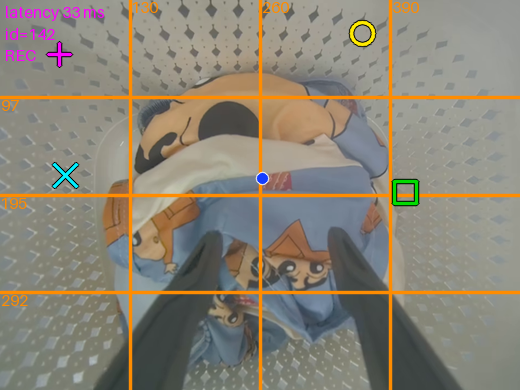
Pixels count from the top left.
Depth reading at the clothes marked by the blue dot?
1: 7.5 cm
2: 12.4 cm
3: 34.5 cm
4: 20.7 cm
2
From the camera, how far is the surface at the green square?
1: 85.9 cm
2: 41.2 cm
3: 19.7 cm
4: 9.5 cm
3
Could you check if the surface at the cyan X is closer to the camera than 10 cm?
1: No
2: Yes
1
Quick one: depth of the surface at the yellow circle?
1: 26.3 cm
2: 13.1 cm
2
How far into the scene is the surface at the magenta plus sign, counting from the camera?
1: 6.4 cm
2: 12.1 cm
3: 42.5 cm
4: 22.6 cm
2
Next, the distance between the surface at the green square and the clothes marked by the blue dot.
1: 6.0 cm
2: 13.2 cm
2
